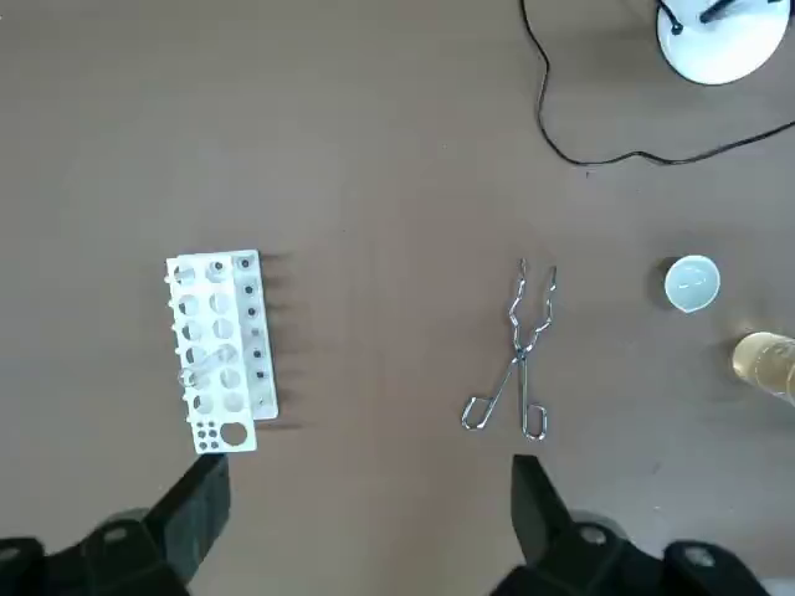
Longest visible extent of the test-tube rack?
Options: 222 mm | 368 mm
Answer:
222 mm
